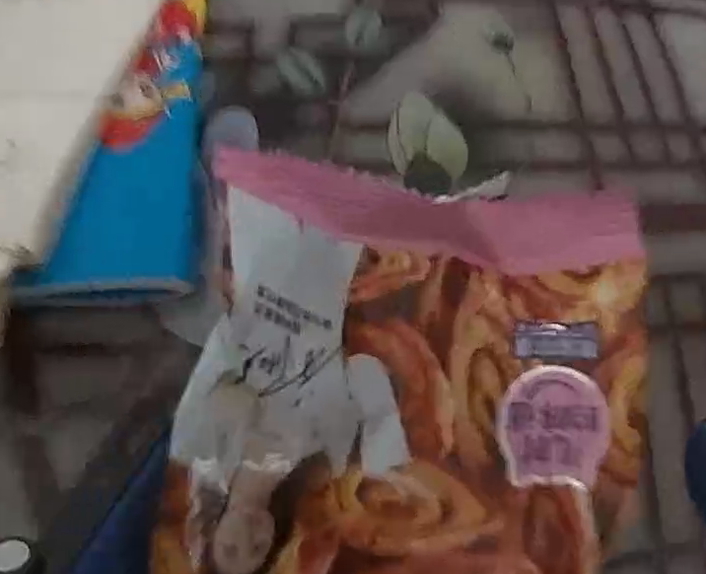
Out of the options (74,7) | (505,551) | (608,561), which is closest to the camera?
(505,551)

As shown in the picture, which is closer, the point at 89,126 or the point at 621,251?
the point at 621,251

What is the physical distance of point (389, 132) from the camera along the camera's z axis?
19.4 centimetres

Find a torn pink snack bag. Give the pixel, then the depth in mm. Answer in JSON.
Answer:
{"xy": [409, 424], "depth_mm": 98}

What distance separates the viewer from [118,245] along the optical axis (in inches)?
6.48

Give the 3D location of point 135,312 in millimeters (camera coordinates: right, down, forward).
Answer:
(-66, 8, 176)

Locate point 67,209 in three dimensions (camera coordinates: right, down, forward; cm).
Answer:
(-8.5, -2.1, 16.4)

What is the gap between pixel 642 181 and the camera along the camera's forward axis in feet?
0.597

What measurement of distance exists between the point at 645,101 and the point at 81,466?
223mm

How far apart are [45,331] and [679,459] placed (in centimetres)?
19.3

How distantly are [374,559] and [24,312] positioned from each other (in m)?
0.146

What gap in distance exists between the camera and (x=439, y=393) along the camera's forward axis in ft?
0.325

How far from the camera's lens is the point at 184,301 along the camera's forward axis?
176 mm

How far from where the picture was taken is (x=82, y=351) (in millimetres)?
172

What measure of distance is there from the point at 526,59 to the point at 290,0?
0.096m

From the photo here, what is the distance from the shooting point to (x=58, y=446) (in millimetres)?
162

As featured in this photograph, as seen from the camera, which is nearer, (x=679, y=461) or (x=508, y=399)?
(x=508, y=399)

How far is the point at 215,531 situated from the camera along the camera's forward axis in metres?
0.088
